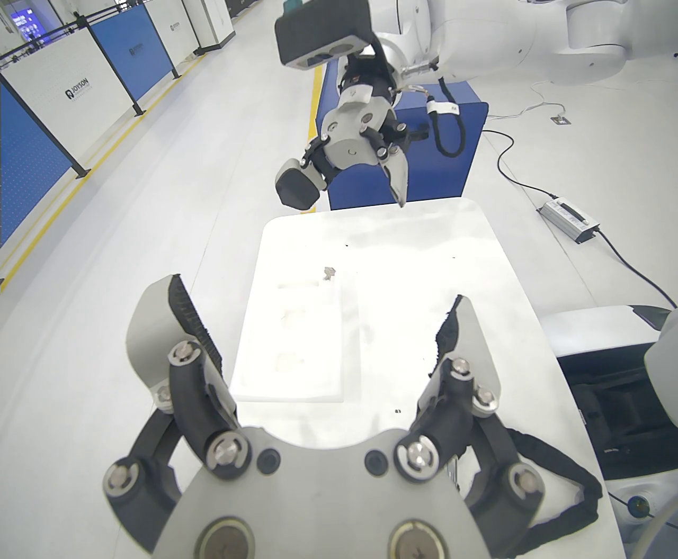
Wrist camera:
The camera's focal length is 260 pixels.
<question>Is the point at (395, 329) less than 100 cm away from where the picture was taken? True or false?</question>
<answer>True.</answer>
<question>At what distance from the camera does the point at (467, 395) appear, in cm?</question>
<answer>7.6 cm.</answer>
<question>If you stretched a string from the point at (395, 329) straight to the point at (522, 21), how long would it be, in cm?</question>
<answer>47.0 cm.</answer>
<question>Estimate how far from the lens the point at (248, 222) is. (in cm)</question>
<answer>170.4 cm.</answer>
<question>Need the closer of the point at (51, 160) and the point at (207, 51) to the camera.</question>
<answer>The point at (51, 160).</answer>
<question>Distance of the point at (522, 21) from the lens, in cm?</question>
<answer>24.8 cm.</answer>
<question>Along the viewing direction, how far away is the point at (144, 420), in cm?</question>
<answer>107.4 cm.</answer>
